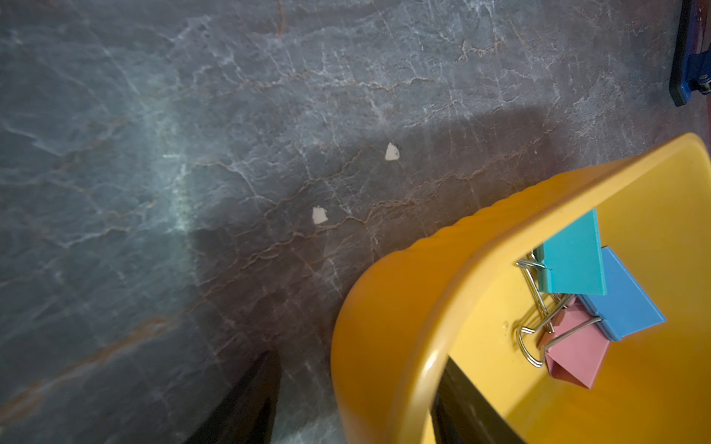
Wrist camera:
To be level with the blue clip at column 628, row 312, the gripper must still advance 6.4 centimeters.
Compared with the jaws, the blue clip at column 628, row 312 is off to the right.
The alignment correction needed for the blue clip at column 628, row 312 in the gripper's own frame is 19.0 centimeters right and 4.3 centimeters down.
